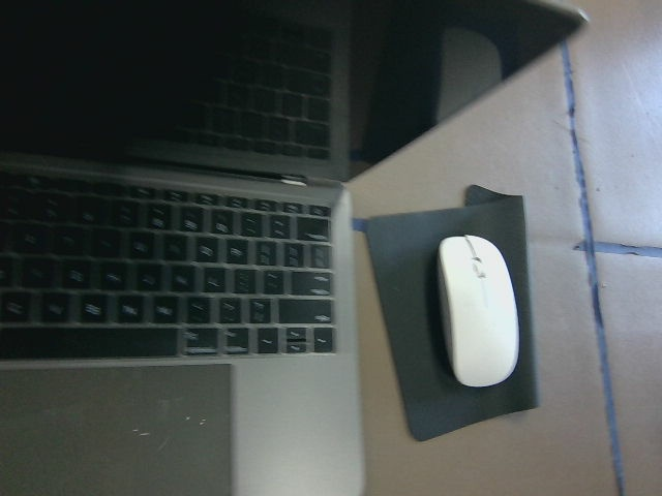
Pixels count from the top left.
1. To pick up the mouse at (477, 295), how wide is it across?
6 centimeters
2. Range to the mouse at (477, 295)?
35 centimeters
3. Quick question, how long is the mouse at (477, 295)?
11 centimeters
